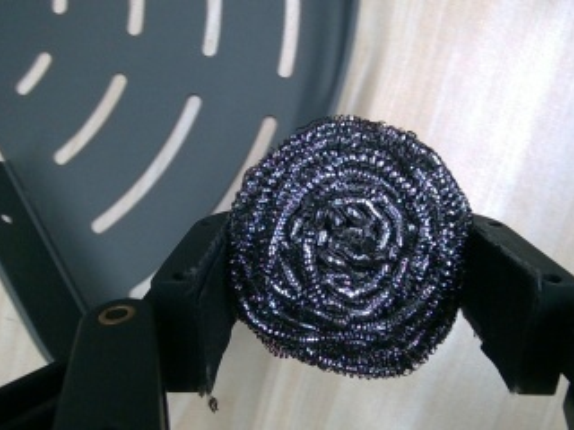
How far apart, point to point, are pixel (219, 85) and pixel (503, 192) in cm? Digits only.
15.4
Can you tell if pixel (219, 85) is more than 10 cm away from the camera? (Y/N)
Y
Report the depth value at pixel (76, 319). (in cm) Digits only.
19.3
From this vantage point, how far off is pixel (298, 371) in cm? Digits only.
19.8
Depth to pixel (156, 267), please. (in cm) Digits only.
20.3
